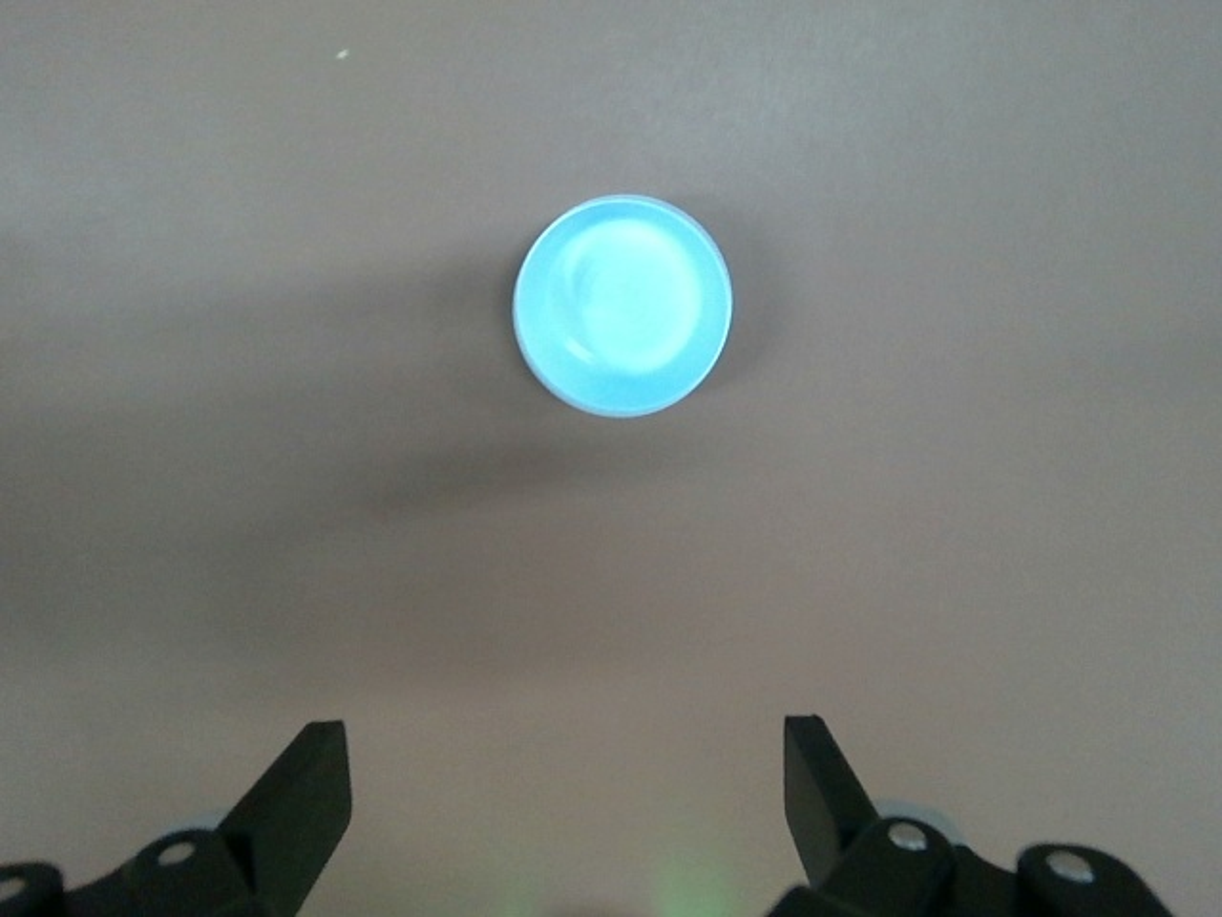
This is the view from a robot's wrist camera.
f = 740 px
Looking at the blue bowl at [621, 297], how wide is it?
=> Somewhere near 12.1 cm.
